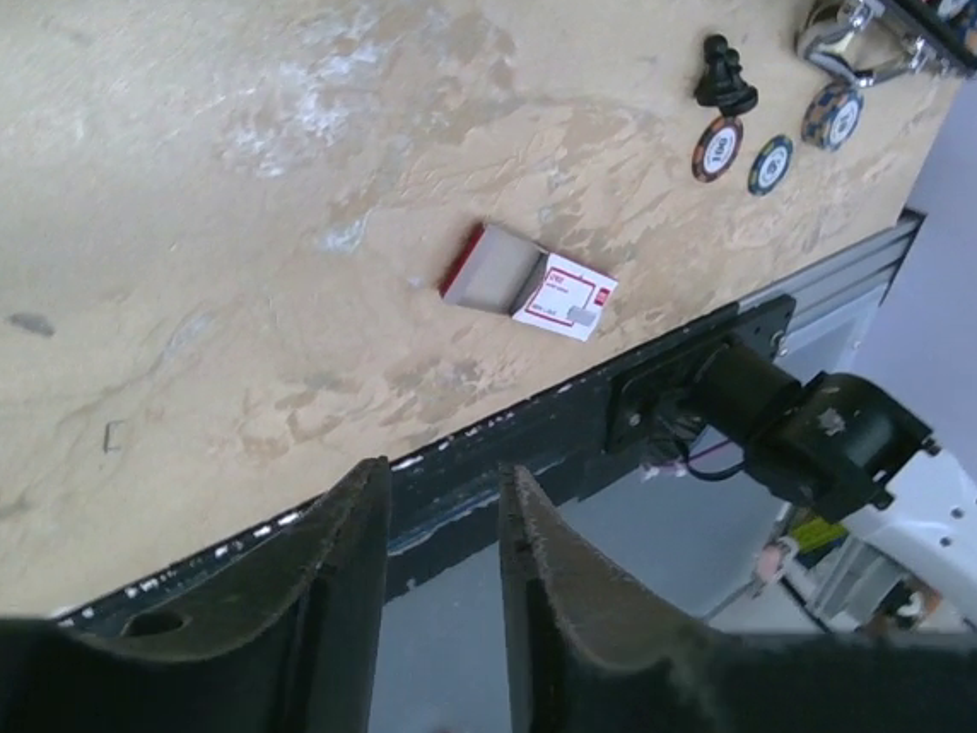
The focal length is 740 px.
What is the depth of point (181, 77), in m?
0.221
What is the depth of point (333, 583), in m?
0.086
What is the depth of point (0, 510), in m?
0.262
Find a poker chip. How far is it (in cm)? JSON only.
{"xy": [776, 158], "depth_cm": 46.3}
